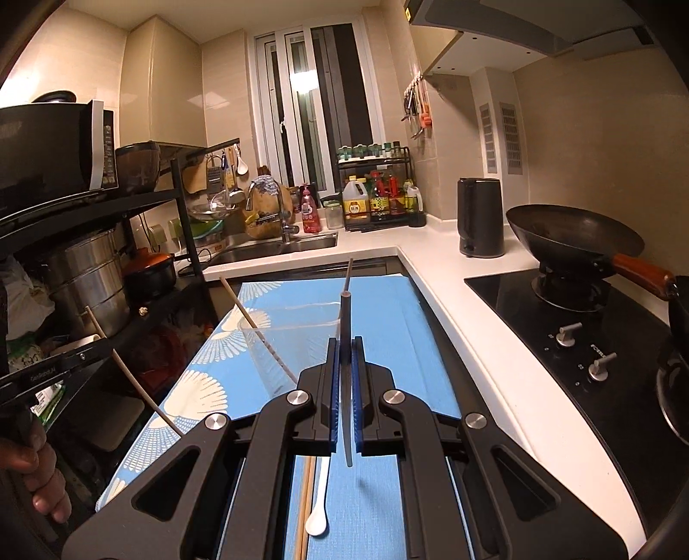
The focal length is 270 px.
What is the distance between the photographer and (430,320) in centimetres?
59.0

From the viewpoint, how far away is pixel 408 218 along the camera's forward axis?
131.8 centimetres

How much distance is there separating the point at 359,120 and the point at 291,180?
0.56 m

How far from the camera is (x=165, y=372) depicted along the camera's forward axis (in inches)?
29.44

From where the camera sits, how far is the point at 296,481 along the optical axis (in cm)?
25.6

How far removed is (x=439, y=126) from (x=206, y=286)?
1.19m

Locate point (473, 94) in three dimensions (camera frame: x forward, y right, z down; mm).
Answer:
(821, 555, -805)

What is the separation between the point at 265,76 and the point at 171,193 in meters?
1.12

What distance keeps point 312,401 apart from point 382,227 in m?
1.30

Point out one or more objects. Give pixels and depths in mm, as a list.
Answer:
- white spoon [319, 504]: 222 mm

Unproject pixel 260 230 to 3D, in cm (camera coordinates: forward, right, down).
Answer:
(143.4, -47.7, -29.5)

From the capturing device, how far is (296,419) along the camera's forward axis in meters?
0.07

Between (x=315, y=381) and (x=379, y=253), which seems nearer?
(x=315, y=381)

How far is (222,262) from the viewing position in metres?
1.29

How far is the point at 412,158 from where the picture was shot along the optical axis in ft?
4.20

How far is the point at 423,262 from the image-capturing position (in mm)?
773

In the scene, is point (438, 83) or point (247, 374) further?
point (438, 83)

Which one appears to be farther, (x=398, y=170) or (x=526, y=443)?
(x=398, y=170)
